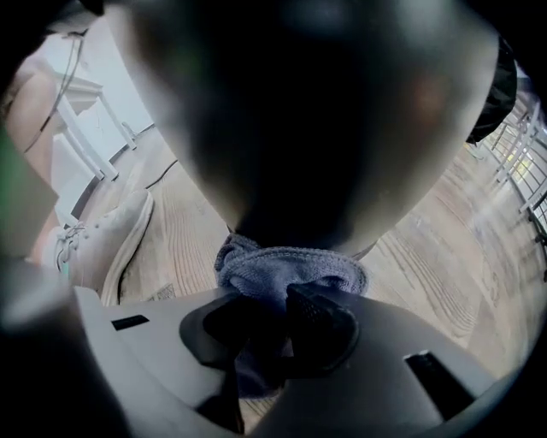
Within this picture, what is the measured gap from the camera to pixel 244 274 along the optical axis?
87 millimetres

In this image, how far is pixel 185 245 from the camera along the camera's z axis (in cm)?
15.4

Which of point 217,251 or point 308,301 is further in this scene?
point 217,251

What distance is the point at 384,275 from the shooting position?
100 millimetres

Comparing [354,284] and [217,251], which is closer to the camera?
[354,284]

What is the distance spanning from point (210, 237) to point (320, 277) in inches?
5.34

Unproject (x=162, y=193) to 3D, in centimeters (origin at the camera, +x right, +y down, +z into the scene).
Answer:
(-23.8, -5.3, 22.9)

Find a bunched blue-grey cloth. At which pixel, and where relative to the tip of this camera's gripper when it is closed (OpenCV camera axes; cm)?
(291,269), offset (2.1, -1.5, -1.6)

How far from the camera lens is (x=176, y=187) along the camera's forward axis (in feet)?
0.75

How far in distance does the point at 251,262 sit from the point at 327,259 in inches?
2.08

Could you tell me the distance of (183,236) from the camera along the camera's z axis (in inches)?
6.41

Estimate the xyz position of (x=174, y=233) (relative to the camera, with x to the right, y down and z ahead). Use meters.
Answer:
(-0.148, 0.024, 0.167)

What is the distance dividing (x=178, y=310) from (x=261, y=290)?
0.183 feet

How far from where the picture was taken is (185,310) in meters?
0.05

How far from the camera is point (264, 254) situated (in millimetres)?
86

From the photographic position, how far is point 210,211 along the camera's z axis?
0.18 meters

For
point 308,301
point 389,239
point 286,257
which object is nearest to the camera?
point 308,301

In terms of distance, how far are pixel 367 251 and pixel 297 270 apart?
0.281 ft
